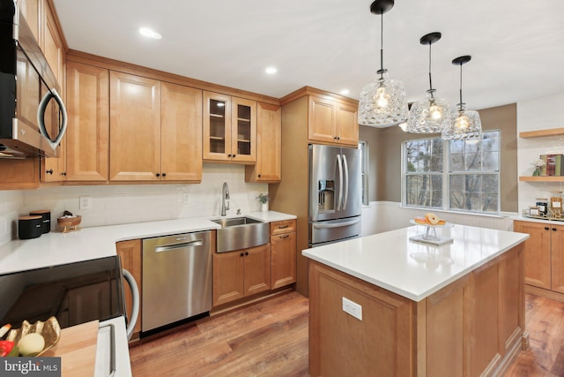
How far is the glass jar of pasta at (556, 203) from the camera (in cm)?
303.9
